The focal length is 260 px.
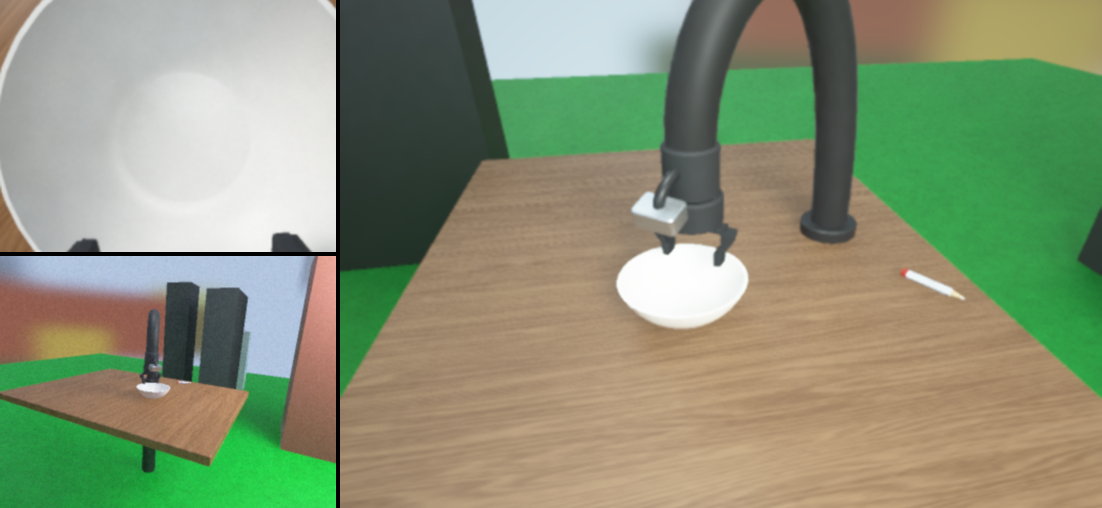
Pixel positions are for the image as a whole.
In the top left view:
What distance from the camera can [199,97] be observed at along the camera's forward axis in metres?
0.126

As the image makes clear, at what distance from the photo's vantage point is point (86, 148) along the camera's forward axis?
13.0 cm

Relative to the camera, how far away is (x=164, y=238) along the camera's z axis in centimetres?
13.0

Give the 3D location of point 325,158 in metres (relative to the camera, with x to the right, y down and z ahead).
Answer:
(0.069, 0.013, 0.101)

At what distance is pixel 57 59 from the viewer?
106 mm

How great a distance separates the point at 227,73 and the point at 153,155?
0.054m

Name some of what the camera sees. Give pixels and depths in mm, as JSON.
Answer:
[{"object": "bowl", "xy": [186, 121], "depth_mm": 128}]

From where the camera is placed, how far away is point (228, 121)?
126mm

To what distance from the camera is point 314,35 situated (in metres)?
0.086

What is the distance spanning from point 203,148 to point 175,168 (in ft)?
0.057

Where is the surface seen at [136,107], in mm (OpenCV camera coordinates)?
(-15, -9, 130)

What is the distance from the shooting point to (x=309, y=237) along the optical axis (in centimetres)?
9.8

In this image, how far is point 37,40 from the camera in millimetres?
93

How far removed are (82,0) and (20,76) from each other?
39 millimetres
